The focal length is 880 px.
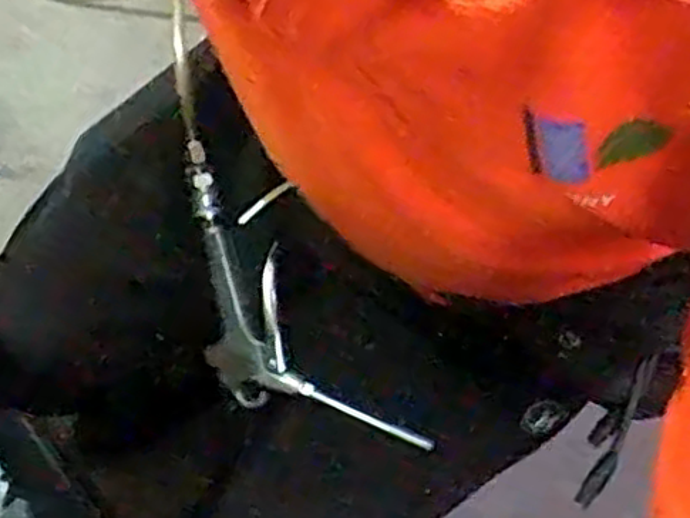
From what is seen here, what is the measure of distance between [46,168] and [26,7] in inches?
8.30

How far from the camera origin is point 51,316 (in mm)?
597

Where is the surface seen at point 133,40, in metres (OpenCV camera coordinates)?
(-0.295, -0.304, 1.228)

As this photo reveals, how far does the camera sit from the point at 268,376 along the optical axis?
0.591 meters

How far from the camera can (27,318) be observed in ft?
1.949

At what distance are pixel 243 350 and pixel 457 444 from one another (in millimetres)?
157

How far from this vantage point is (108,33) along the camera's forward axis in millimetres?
1216

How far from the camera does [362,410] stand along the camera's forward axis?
0.580 metres

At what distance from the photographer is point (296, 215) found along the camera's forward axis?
1.884 feet

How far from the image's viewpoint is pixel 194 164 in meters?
0.583

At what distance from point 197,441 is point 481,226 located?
32.0 centimetres

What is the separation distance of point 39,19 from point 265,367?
78.7cm

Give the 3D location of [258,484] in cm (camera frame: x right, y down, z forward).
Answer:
(-5.8, 15.1, 58.9)

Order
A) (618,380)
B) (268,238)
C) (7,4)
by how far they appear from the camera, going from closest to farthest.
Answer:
1. (618,380)
2. (268,238)
3. (7,4)

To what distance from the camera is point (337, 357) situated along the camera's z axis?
58.1 cm

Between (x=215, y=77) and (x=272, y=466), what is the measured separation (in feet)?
0.860

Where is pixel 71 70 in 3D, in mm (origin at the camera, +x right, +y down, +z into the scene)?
(-370, -256, 1200)

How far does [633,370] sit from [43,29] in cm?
95.9

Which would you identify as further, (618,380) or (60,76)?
(60,76)

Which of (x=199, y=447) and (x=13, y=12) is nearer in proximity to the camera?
(x=199, y=447)

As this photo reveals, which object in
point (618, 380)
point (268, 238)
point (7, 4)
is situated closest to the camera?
point (618, 380)

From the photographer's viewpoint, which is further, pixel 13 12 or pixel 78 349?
pixel 13 12

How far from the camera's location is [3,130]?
1.164m
